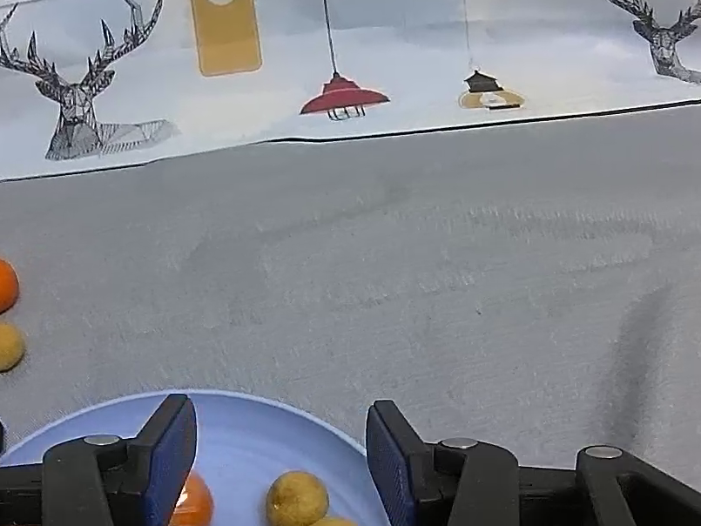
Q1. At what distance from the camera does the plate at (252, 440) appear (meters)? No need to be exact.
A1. 0.28 meters

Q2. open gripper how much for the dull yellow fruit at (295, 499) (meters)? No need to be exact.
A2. 0.03 meters

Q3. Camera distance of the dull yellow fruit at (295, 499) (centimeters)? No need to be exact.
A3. 24 centimeters

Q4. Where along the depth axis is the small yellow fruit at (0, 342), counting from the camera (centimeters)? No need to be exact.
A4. 34 centimeters

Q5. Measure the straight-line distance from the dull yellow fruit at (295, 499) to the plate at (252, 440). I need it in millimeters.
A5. 45 millimeters

